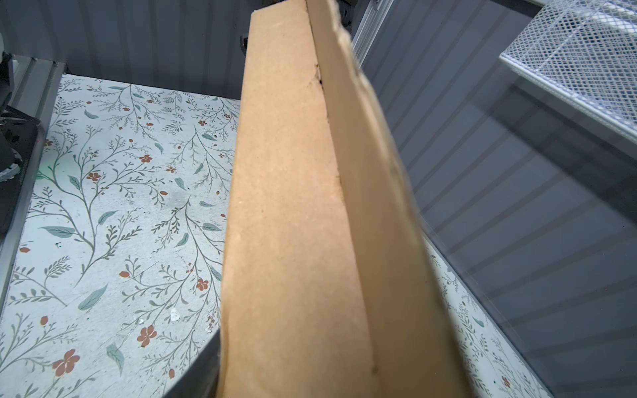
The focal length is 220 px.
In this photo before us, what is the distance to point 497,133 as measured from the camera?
18.78 inches

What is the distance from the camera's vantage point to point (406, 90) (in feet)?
2.093

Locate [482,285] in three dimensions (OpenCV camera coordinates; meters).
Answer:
(0.411, 0.201, 0.522)

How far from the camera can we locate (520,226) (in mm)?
458

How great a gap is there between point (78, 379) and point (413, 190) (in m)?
0.703

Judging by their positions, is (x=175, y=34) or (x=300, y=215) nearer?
(x=300, y=215)

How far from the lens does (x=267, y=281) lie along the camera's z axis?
7.5 cm

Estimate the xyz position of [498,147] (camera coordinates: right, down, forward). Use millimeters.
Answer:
(412, -93, 478)

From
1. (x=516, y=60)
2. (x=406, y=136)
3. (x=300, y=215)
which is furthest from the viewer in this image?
(x=406, y=136)

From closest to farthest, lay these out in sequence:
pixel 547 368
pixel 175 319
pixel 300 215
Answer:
pixel 300 215
pixel 175 319
pixel 547 368

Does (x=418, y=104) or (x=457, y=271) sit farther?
(x=418, y=104)

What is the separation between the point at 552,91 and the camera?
1.100ft

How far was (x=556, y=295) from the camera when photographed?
0.423 meters

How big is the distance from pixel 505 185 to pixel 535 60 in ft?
0.760

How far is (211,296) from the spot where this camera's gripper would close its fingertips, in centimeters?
25.5

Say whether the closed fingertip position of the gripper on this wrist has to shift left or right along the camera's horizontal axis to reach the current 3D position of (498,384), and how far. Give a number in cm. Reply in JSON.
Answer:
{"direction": "right", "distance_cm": 33.3}

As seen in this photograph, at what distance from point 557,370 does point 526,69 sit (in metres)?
0.526

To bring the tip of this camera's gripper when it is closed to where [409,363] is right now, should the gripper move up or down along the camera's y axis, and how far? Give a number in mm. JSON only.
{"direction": "up", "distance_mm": 18}

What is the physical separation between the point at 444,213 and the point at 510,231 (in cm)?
13.4

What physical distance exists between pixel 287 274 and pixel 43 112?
561 millimetres

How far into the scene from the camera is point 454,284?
505 millimetres

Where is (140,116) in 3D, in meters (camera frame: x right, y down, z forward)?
(-0.344, -0.150, 0.463)

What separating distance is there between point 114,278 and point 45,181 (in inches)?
6.96

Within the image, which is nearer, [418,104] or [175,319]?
[175,319]

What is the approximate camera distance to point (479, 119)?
1.645ft

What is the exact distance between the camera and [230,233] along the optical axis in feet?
0.283

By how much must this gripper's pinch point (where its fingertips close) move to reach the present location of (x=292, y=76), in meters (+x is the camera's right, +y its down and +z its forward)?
(-0.007, -0.114, 0.036)
